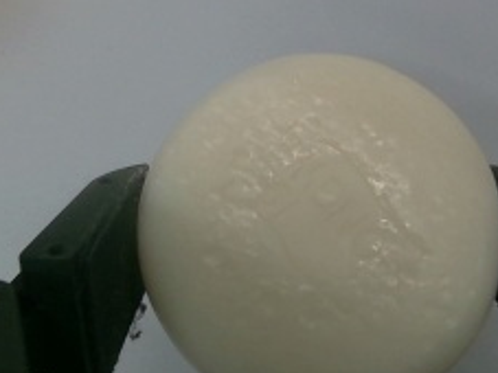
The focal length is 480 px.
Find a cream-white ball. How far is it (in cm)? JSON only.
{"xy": [319, 231], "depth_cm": 7.7}
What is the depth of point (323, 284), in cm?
7.6
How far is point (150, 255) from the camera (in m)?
0.084
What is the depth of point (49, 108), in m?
0.165
